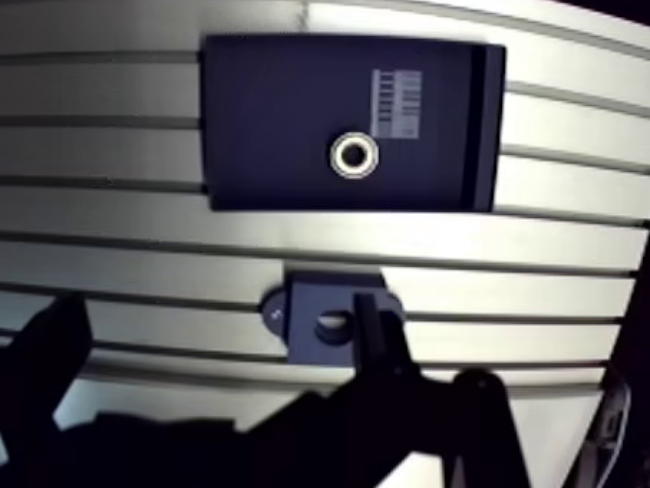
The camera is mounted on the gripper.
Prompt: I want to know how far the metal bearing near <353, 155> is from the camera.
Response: About 40.0 cm

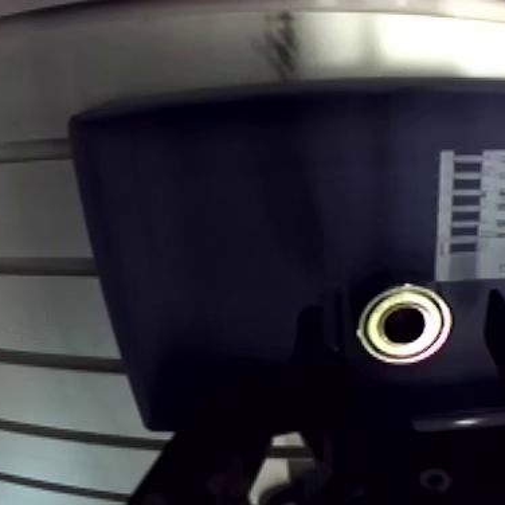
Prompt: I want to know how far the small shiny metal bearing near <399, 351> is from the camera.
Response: About 19.2 cm

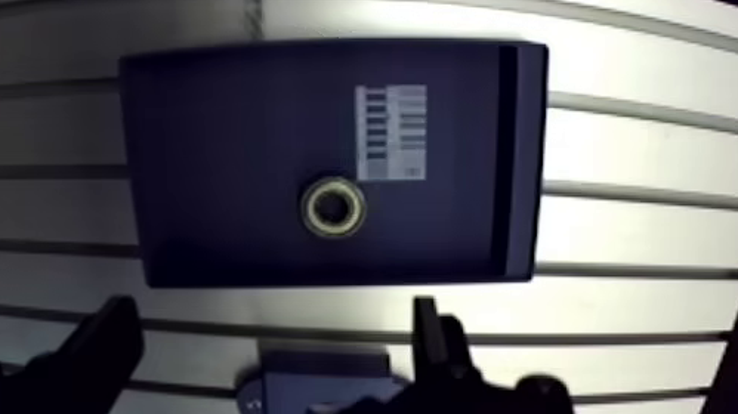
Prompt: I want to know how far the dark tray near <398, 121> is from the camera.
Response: About 28.6 cm

